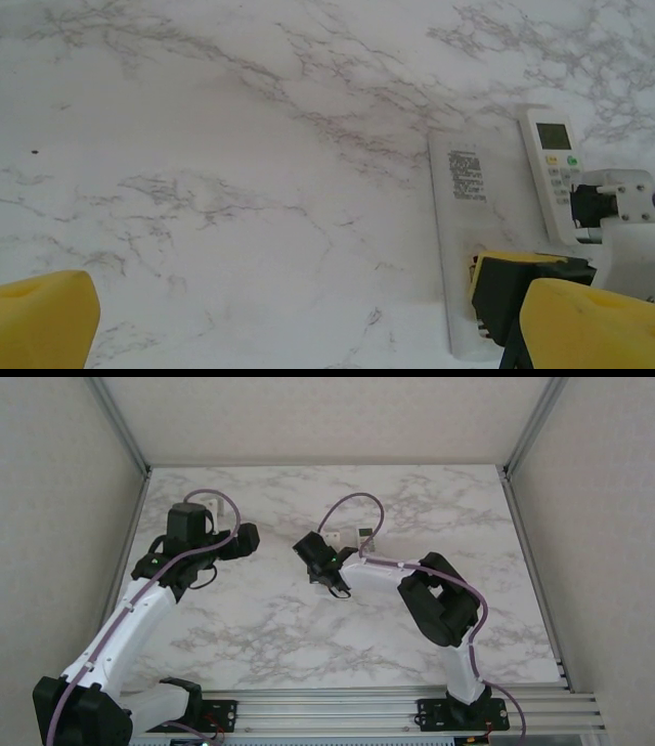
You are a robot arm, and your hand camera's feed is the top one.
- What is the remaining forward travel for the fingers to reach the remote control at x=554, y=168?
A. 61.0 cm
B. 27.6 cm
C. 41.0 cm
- B
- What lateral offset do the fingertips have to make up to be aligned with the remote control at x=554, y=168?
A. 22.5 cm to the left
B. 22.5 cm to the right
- B
